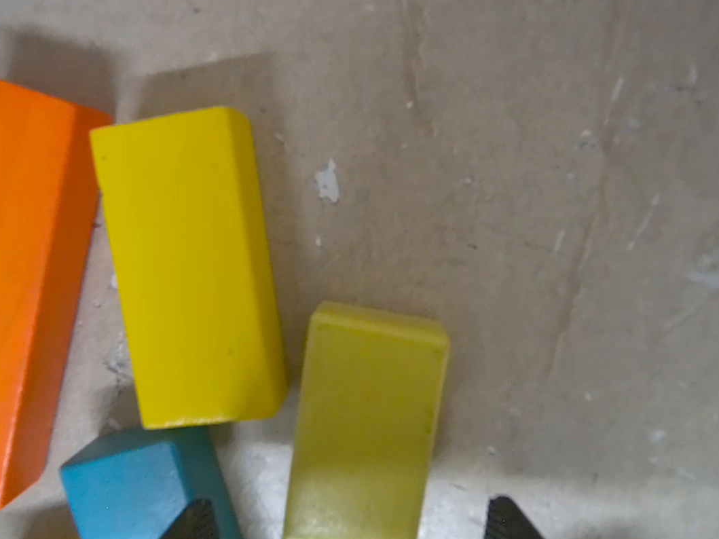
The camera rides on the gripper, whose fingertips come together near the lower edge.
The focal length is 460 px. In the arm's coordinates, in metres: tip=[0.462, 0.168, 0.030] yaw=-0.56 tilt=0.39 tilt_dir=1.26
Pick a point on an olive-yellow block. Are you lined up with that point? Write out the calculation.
Olive-yellow block: pixel (368, 409)
Spot straight below the gripper: (349, 515)
Gap right in the picture ~ 0.005 m
Gap up in the picture ~ 0.023 m
Picture right, in the arm's axes = (cos(yaw), sin(yaw)) = (cos(-0.56), sin(-0.56)) = (0.847, -0.531)
Picture up, in the arm's axes = (-sin(yaw), cos(yaw)) = (0.531, 0.847)
Move = gap right * picture right + gap up * picture up = 0.005 * (0.847, -0.531) + 0.023 * (0.531, 0.847) = (0.016, 0.017) m
Goal = tip + move = (0.462, 0.168) + (0.016, 0.017) = (0.478, 0.185) m
Length of the move = sqrt(0.016**2 + 0.017**2) = 0.023 m
Lined up (within 0.02 m)? 0.023 >= 0.02, so no
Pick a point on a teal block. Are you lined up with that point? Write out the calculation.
Teal block: pixel (134, 494)
Spot straight below the gripper: (349, 515)
Gap right in the picture ~ -0.047 m
Gap up in the picture ~ 0.003 m
Picture right, in the arm's axes = (cos(yaw), sin(yaw)) = (cos(-0.56), sin(-0.56)) = (0.847, -0.531)
Picture up, in the arm's axes = (-sin(yaw), cos(yaw)) = (0.531, 0.847)
Move = gap right * picture right + gap up * picture up = -0.047 * (0.847, -0.531) + 0.003 * (0.531, 0.847) = (-0.038, 0.027) m
Goal = tip + move = (0.462, 0.168) + (-0.038, 0.027) = (0.424, 0.195) m
Length of the move = sqrt((-0.038)**2 + 0.027**2) = 0.047 m
Lined up (within 0.02 m)? 0.047 >= 0.02, so no
